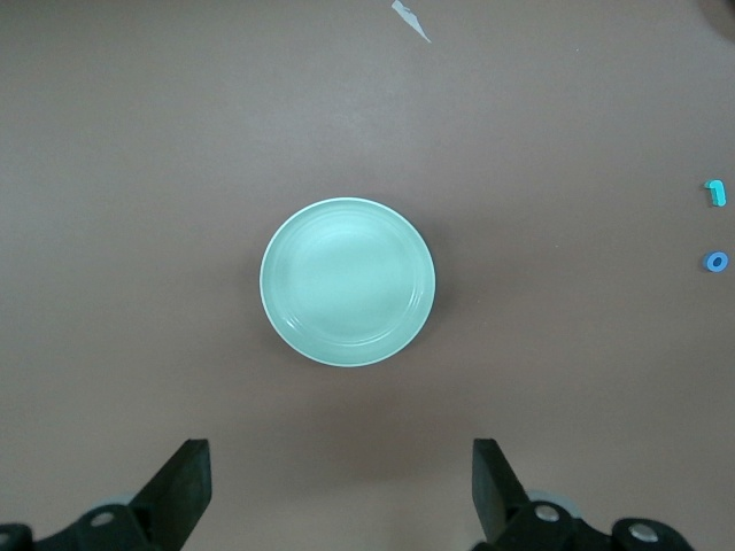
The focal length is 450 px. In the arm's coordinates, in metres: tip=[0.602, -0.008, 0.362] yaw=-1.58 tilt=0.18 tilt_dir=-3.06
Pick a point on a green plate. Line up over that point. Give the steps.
Green plate: at (348, 281)
Spot straight below the gripper: (356, 250)
Gap right in the picture ≈ -0.010 m
Gap up in the picture ≈ -0.038 m
Picture right, in the arm's axes = (cos(yaw), sin(yaw)) = (cos(-1.58), sin(-1.58)) = (-0.009, -1.000)
Picture up, in the arm's axes = (-sin(yaw), cos(yaw)) = (1.000, -0.009)
Move = gap right * picture right + gap up * picture up = -0.010 * (-0.009, -1.000) + (-0.038) * (1.000, -0.009) = (-0.038, 0.010) m
Goal = tip + move = (0.602, -0.008) + (-0.038, 0.010) = (0.564, 0.002) m
Distance to move = sqrt((-0.038)^2 + 0.010^2) = 0.039 m
Lined up to begin with (within 0.02 m)? 0.039 >= 0.02, so no
